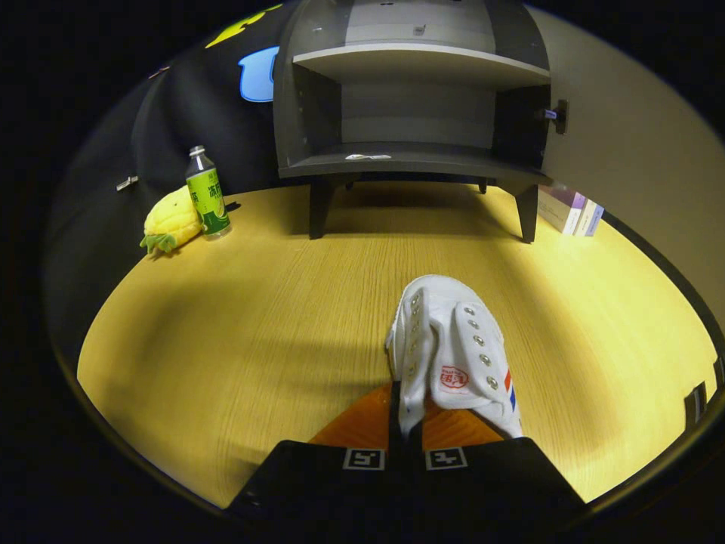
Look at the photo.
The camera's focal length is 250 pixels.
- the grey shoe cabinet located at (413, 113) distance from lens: 443 mm
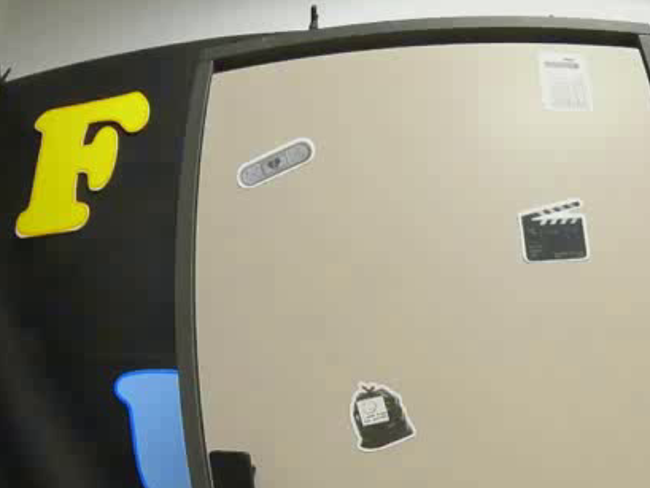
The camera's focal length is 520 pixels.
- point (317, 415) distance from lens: 343 mm
